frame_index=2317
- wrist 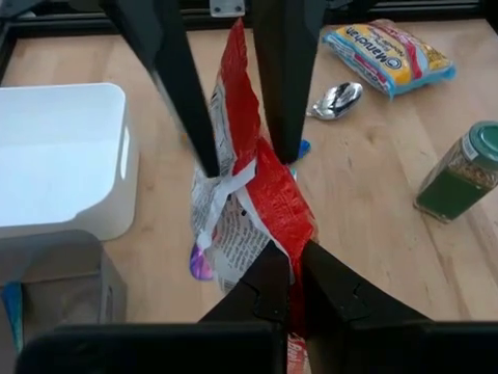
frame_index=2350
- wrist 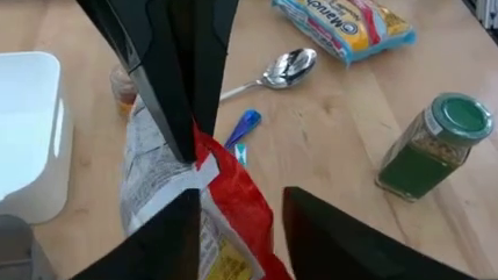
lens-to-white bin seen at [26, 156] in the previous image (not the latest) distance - 378 millimeters.
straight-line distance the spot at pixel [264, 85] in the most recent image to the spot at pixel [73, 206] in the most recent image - 241 millimeters.
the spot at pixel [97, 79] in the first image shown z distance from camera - 447 millimeters.
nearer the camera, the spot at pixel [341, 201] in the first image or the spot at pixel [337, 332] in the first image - The spot at pixel [337, 332] in the first image.
